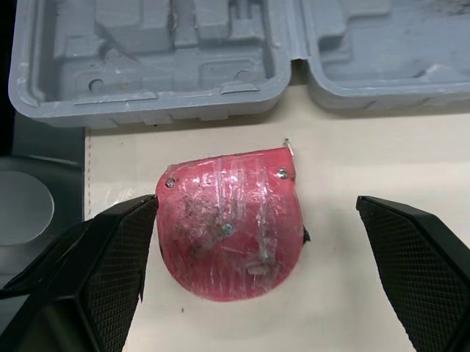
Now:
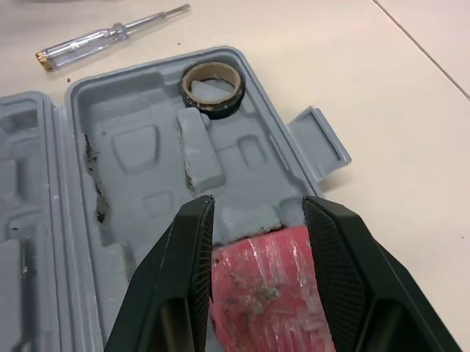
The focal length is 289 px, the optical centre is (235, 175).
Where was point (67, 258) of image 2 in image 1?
out of view
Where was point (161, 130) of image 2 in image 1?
out of view
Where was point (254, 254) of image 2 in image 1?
moved
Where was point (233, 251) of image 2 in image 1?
moved
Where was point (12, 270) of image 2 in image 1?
out of view
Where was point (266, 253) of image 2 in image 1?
moved
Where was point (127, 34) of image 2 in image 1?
out of view
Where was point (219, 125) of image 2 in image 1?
out of view
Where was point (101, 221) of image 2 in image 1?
out of view
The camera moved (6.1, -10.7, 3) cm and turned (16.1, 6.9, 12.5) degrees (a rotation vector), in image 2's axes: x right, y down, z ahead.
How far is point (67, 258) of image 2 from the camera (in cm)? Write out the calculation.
Match in image 1: out of view, so can't triangulate
Depth by eye ~ 13.4 cm
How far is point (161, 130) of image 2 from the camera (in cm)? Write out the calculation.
Match in image 1: out of view, so can't triangulate
Depth by eye ~ 18.1 cm
